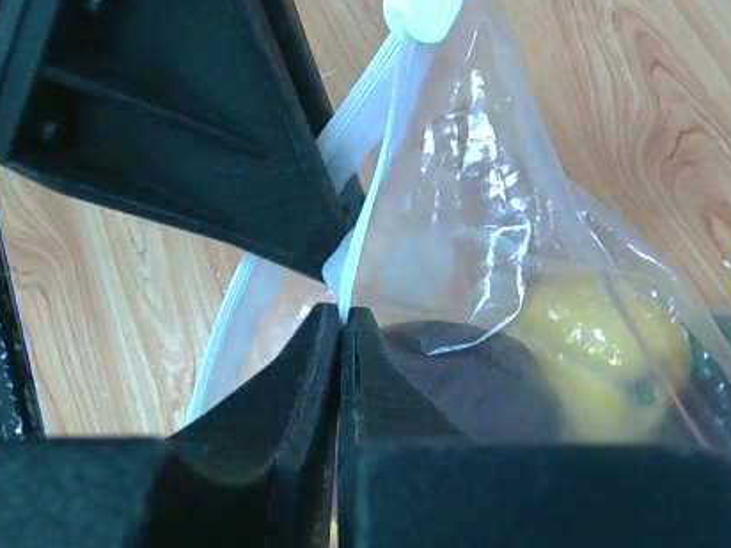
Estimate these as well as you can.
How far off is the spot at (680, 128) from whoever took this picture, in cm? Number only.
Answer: 34.2
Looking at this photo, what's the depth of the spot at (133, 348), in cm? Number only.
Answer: 37.6
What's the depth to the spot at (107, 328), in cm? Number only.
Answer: 38.2
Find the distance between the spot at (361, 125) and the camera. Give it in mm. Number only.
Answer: 164
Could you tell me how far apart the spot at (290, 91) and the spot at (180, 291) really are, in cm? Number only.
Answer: 25.3
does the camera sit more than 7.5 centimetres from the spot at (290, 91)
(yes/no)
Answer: yes
